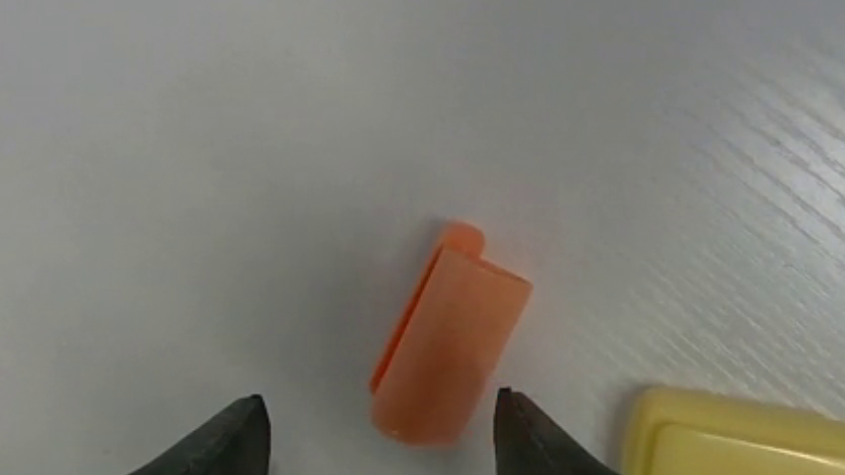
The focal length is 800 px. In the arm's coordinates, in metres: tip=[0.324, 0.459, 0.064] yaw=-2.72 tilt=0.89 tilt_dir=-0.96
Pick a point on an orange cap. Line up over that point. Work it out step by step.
Orange cap: pixel (455, 326)
Going straight down, the gripper lands at: (393, 403)
Gap right in the picture ≈ 0.012 m
Gap up in the picture ≈ 0.015 m
Picture right, in the arm's axes = (cos(yaw), sin(yaw)) = (cos(-2.72), sin(-2.72)) = (-0.912, -0.409)
Picture up, in the arm's axes = (-sin(yaw), cos(yaw)) = (0.409, -0.912)
Move = gap right × picture right + gap up × picture up = 0.012 × (-0.912, -0.409) + 0.015 × (0.409, -0.912) = (-0.005, -0.019) m
Goal = tip + move = (0.324, 0.459) + (-0.005, -0.019) = (0.319, 0.440) m
Length of the move = √((-0.005)² + (-0.019)²) = 0.01965 m
Lined up before moving (within 0.02 m)? 0.01965 < 0.02, so yes
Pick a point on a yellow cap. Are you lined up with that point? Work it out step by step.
Yellow cap: pixel (757, 463)
Going straight down, the gripper lands at: (393, 403)
Gap right in the picture ≈ 0.068 m
Gap up in the picture ≈ -0.011 m
Picture right, in the arm's axes = (cos(yaw), sin(yaw)) = (cos(-2.72), sin(-2.72)) = (-0.912, -0.409)
Picture up, in the arm's axes = (-sin(yaw), cos(yaw)) = (0.409, -0.912)
Move = gap right × picture right + gap up × picture up = 0.068 × (-0.912, -0.409) + (-0.011) × (0.409, -0.912) = (-0.067, -0.018) m
Goal = tip + move = (0.324, 0.459) + (-0.067, -0.018) = (0.257, 0.441) m
Length of the move = √((-0.067)² + (-0.018)²) = 0.069 m
Lined up (within 0.02 m)? 0.069 ≥ 0.02, so no
